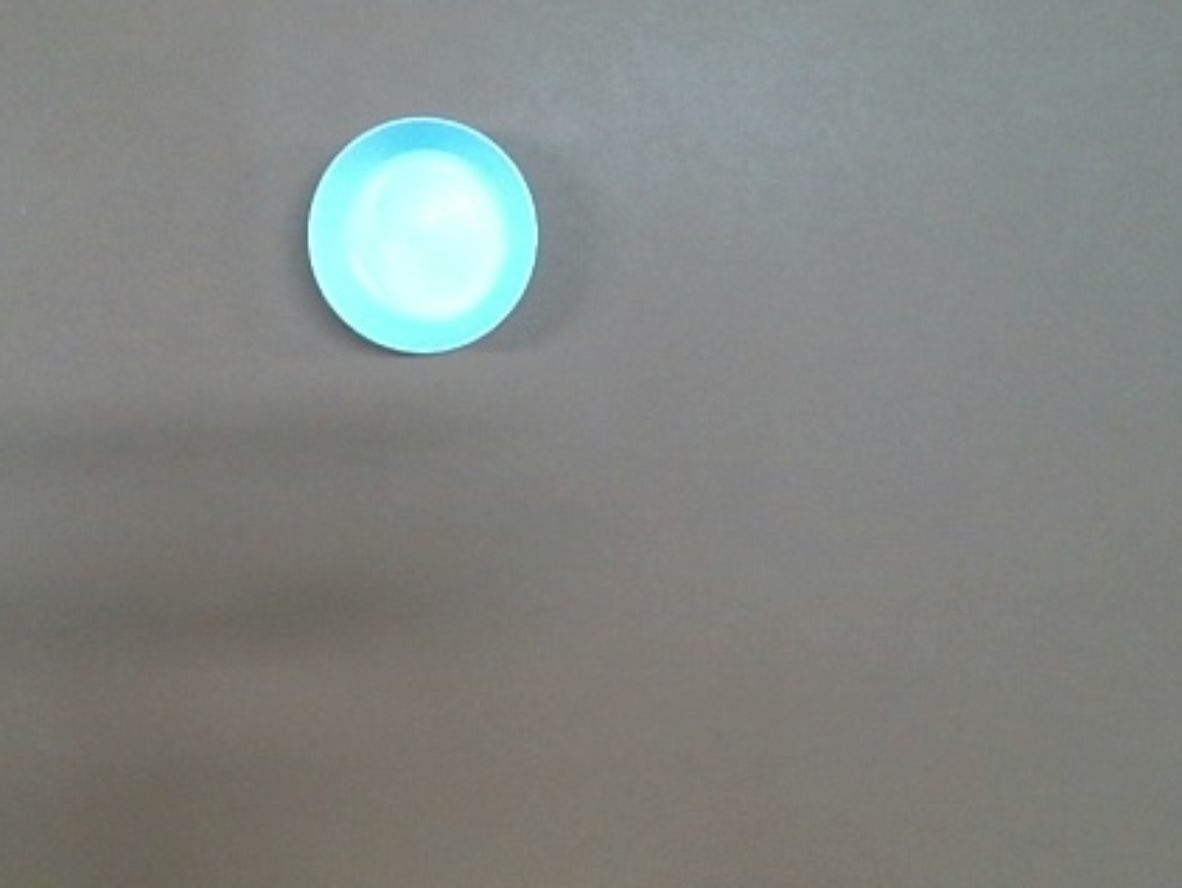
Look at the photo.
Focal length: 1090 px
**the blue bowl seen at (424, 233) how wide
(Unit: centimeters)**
12.2

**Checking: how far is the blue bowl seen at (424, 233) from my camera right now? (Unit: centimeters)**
59.6

